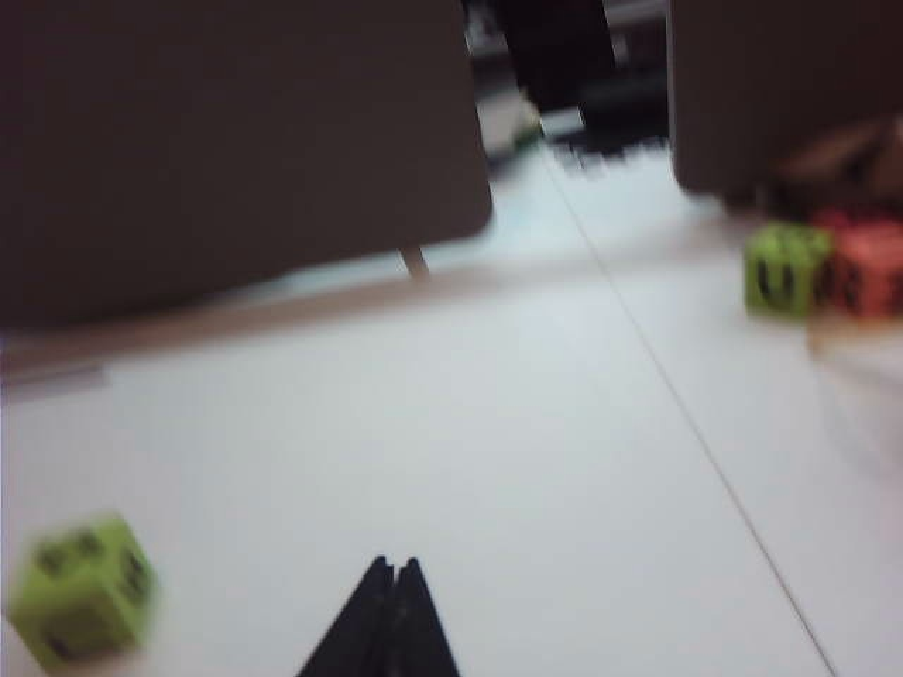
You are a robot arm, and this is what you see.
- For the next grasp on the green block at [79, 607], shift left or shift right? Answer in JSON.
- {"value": "left"}
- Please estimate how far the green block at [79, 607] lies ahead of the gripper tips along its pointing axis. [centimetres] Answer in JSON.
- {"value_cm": 14}
